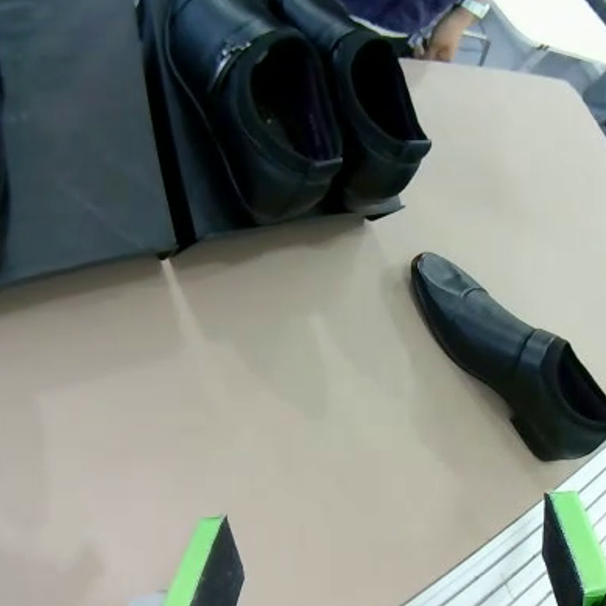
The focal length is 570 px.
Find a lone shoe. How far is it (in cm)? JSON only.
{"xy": [513, 355], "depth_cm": 53.9}
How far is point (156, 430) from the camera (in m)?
0.405
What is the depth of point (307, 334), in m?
0.505
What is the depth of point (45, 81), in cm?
33.2
